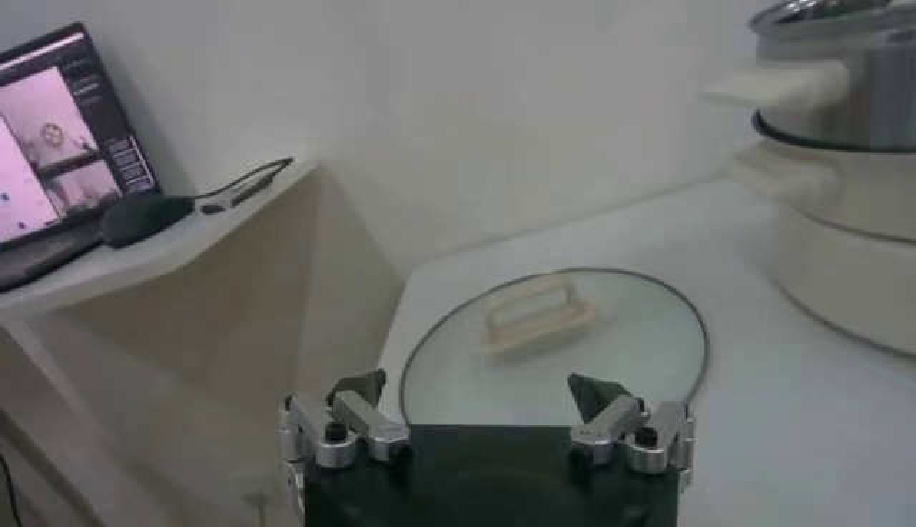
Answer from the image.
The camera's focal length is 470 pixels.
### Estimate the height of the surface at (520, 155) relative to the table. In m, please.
0.111

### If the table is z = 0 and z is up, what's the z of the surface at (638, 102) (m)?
0.133

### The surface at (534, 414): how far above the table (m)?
0.000

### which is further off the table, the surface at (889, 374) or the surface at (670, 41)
surface at (670, 41)

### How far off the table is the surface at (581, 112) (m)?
0.142

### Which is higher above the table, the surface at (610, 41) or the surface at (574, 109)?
surface at (610, 41)

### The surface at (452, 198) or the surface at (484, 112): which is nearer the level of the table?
surface at (452, 198)

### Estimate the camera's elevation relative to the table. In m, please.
0.273

